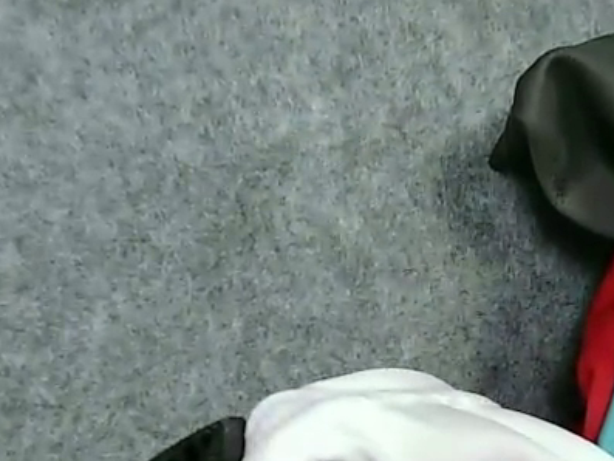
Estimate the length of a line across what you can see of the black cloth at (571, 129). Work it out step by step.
Actual size ≈ 3.9 cm
Edges: (568, 219), (575, 46)
Size in the image = √((575 − 568)² + (219 − 46)²) = 173 px
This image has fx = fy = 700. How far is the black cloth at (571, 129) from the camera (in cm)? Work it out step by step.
Distance = focal length × actual size ÷ size in the image = 700 × 3.9 ÷ 173 = 15.8 cm
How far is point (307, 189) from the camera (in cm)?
18.0
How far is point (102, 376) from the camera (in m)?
0.168
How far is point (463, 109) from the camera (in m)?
0.190
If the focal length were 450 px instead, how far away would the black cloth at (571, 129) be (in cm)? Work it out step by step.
Distance = focal length × actual size ÷ size in the image = 450 × 3.9 ÷ 173 = 10.1 cm
